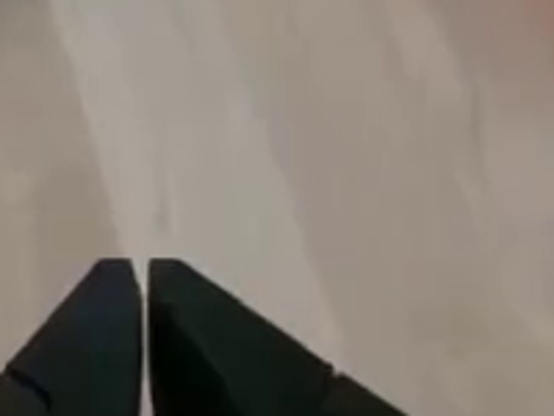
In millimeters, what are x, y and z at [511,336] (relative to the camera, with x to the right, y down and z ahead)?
(54, 31, 243)

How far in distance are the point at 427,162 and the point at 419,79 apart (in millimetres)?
26

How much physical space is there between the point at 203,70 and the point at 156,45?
1.5 centimetres

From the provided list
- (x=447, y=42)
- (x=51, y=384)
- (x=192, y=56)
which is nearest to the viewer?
(x=51, y=384)

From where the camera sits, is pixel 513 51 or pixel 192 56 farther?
pixel 513 51

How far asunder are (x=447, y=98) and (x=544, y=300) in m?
0.059

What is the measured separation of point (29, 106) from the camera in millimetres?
228

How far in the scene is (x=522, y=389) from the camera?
0.238 meters

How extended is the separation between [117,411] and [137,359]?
0.034ft

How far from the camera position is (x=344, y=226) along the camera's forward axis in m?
0.242

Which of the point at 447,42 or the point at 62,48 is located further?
the point at 447,42

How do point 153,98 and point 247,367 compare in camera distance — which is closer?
point 247,367

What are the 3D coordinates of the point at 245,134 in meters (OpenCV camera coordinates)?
(-0.009, -0.019, 0.243)

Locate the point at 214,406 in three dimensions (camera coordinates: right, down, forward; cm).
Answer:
(-0.6, 1.6, 7.7)

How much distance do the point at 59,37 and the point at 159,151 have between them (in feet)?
0.139

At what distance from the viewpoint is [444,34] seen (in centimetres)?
27.6

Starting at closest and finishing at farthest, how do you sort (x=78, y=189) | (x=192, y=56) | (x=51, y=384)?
(x=51, y=384), (x=78, y=189), (x=192, y=56)

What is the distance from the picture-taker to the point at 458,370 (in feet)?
0.772

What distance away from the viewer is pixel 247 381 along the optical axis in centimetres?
7.6

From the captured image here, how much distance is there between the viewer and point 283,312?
0.227m

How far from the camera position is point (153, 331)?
91 millimetres

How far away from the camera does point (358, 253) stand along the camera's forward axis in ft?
0.786
